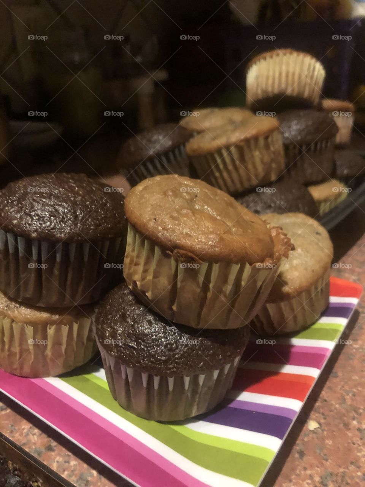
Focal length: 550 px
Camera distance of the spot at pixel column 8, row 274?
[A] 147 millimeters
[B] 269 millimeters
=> [B] 269 millimeters
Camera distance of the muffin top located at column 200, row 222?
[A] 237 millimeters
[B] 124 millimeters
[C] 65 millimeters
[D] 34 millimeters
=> [A] 237 millimeters
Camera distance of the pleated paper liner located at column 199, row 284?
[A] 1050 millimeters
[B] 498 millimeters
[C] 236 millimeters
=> [C] 236 millimeters
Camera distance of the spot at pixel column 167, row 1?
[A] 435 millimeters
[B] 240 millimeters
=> [B] 240 millimeters
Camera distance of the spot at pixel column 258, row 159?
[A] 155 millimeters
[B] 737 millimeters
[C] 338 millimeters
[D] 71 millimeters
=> [C] 338 millimeters
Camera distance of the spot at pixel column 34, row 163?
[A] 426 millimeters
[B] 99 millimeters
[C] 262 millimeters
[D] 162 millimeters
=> [C] 262 millimeters
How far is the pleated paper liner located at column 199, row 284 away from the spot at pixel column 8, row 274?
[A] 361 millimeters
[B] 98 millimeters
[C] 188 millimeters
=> [B] 98 millimeters
